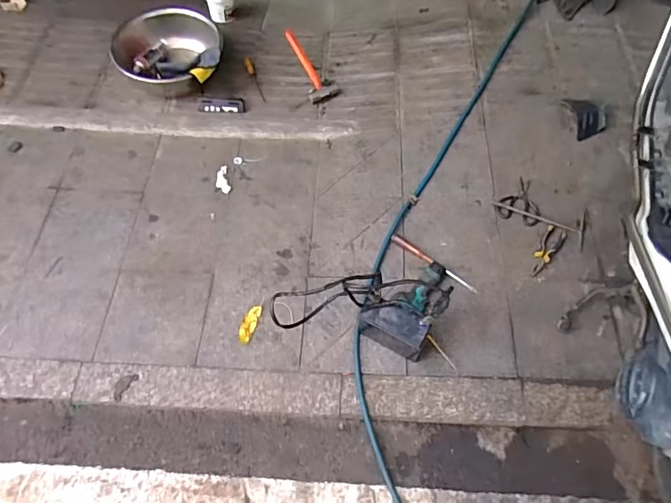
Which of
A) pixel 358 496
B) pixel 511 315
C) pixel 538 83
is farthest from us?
pixel 538 83

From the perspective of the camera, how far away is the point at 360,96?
1743mm

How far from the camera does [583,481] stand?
3.876 feet

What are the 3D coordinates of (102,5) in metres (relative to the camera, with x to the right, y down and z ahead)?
(-0.976, -1.031, 1.955)

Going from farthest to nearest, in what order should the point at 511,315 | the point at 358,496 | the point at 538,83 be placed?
the point at 538,83 > the point at 511,315 > the point at 358,496

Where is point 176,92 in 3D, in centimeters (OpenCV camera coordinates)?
(-59.3, -59.3, 173.4)

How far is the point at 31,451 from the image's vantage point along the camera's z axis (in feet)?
3.86

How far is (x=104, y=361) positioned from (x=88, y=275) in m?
0.28

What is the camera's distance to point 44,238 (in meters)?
1.48

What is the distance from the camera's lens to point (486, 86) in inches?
66.22

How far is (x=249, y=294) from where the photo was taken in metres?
1.42

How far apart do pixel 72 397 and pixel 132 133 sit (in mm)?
906

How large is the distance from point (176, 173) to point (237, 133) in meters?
0.26

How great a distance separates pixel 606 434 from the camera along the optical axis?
119.8 cm

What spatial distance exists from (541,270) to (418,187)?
0.46 metres

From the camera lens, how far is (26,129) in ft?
5.48

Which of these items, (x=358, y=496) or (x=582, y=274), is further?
(x=582, y=274)

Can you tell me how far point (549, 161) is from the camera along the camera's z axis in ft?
5.03

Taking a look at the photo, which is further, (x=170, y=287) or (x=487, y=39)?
(x=487, y=39)

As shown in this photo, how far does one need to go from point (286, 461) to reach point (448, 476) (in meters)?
0.41

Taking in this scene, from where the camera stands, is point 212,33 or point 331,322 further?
point 212,33

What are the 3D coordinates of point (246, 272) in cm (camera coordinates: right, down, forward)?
(-27.6, 6.7, 144.9)

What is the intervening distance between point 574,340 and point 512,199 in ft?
1.53
